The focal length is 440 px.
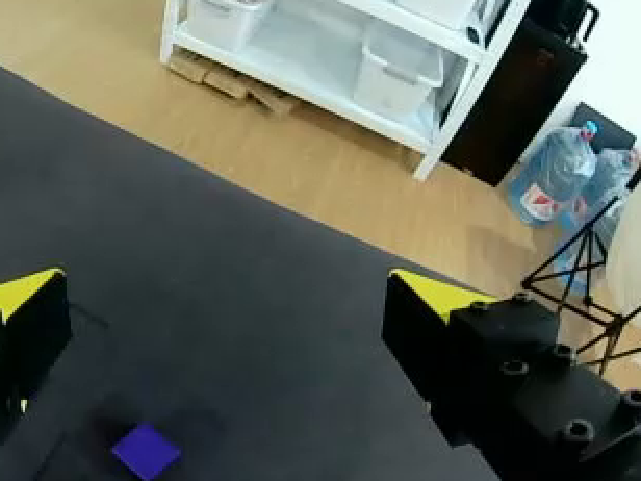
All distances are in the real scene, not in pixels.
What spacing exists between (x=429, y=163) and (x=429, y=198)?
0.130 meters

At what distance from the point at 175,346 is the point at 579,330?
1.592m

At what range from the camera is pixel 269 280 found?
371mm

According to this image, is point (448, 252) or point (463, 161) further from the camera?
point (463, 161)

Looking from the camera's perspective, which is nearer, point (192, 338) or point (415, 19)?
point (192, 338)

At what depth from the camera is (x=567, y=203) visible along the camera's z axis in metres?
1.571

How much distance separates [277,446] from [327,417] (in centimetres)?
4.5

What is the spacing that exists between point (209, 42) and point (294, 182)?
2.051 ft

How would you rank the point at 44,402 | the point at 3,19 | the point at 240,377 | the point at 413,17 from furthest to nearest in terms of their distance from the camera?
the point at 3,19 → the point at 413,17 → the point at 240,377 → the point at 44,402

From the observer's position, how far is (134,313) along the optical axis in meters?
0.312

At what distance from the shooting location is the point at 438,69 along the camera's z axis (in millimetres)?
1411

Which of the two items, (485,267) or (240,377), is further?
(485,267)

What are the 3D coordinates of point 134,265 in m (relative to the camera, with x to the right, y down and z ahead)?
(-0.147, 0.025, 0.333)

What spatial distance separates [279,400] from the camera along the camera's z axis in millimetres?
317

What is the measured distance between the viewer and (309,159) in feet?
4.975

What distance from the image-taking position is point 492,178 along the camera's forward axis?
1738 millimetres

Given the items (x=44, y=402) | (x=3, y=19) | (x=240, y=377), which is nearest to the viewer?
(x=44, y=402)

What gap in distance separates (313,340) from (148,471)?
167 millimetres

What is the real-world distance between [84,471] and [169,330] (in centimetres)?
12.9

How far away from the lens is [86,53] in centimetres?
143.9

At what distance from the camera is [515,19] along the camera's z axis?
3.603 feet

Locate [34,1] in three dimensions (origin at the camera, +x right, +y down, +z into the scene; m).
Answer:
(-1.315, -1.051, 1.489)

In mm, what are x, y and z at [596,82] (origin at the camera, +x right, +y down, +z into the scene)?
(1230, -572, 1555)
